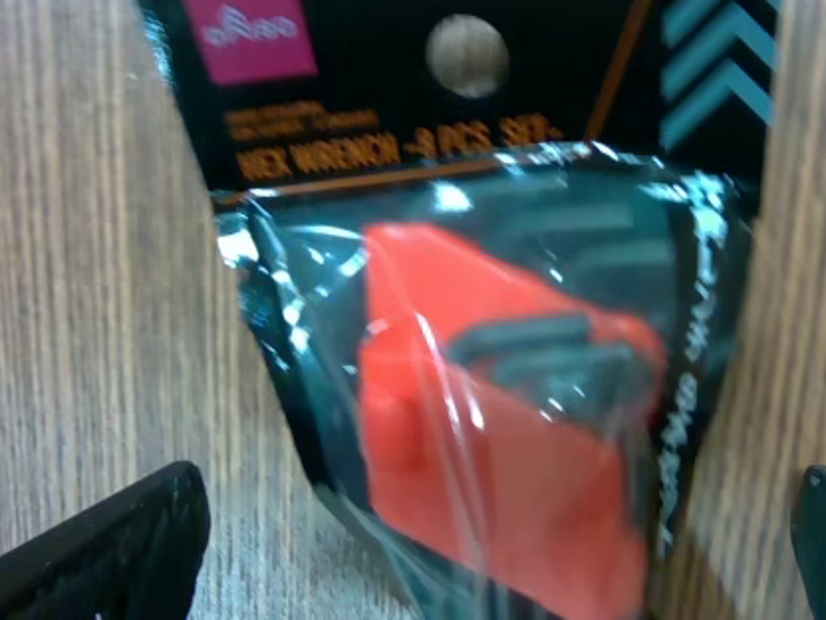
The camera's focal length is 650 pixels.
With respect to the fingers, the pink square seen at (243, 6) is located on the left.
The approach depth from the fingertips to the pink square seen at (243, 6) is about 0.6 inches.
